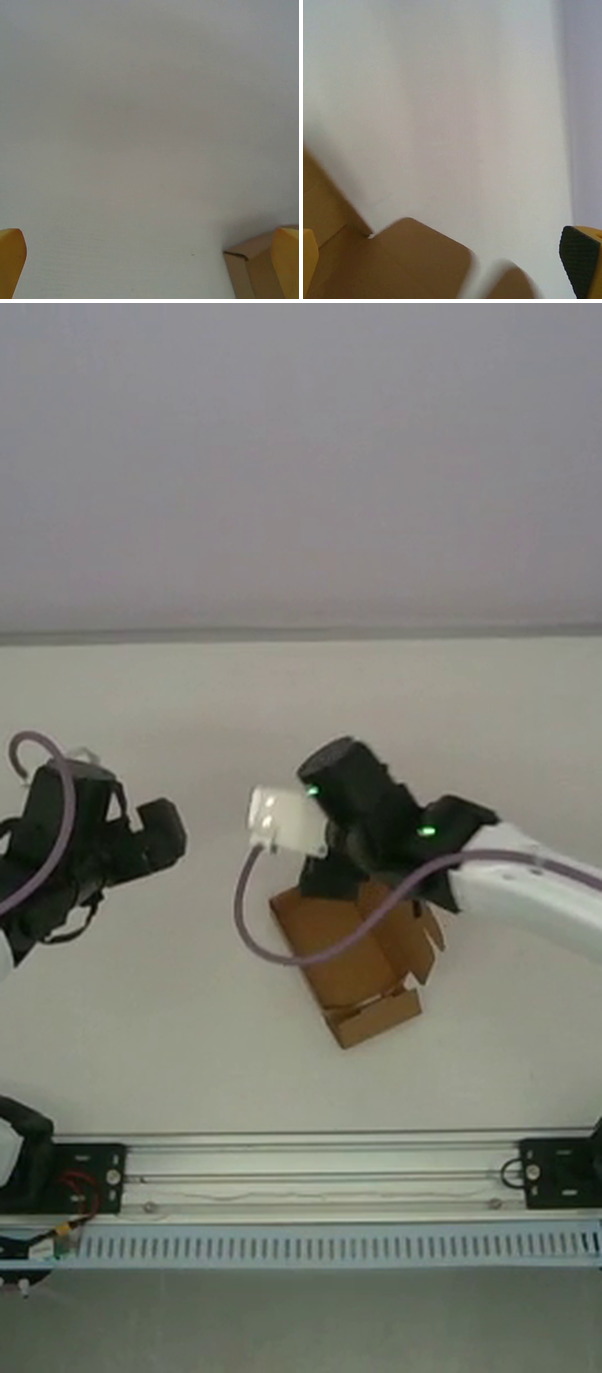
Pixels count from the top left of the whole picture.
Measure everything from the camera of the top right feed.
- camera range to the spot at (391, 119): 23.7cm
- the spot at (368, 59) depth: 22.0cm
- dist the spot at (587, 40) to the spot at (368, 59): 38.8cm
- the spot at (396, 22) or the spot at (587, 40) in front: the spot at (396, 22)
- nearer item, the spot at (379, 29) vs the spot at (541, 156): the spot at (379, 29)
- the spot at (542, 119) distance from viewpoint: 41.5cm
